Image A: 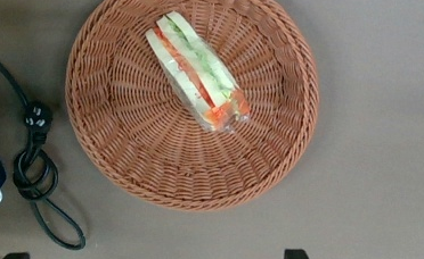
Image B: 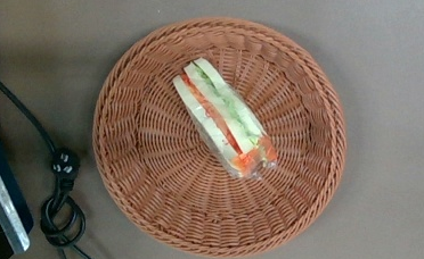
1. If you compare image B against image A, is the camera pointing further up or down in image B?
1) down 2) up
2
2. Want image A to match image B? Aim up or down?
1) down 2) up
2
